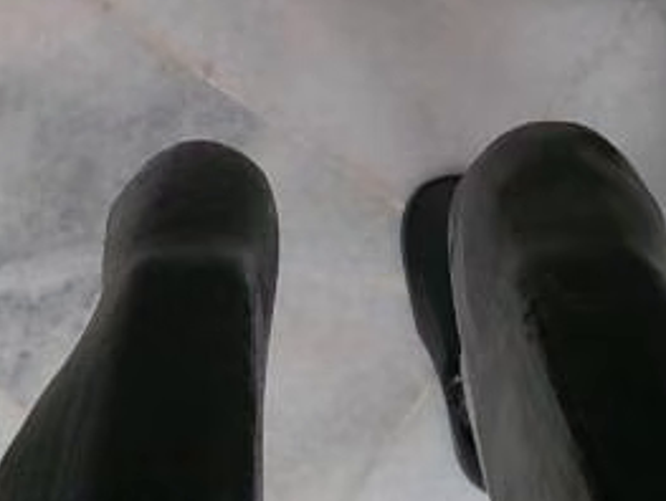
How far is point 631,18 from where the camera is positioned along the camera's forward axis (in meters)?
0.572

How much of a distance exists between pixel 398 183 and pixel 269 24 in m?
0.117

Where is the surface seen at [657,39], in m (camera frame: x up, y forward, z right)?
(0.118, 0.572, 0.180)

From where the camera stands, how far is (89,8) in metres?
0.586

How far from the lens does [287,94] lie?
586 millimetres

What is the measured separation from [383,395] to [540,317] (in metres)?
0.539

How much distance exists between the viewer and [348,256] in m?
0.597

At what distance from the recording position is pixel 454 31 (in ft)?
1.893

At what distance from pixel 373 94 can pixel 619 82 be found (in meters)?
0.137

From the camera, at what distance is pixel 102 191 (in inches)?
23.63

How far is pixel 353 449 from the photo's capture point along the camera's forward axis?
61.1 cm

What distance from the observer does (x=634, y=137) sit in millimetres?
580

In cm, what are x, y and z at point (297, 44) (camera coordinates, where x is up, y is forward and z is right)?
(11.8, 58.3, -2.0)

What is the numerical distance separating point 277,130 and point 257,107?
18 mm

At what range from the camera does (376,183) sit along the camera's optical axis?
0.590m

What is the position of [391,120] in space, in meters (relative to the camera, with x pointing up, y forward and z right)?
(0.075, 0.585, 0.033)

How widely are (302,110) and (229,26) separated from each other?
0.064 metres
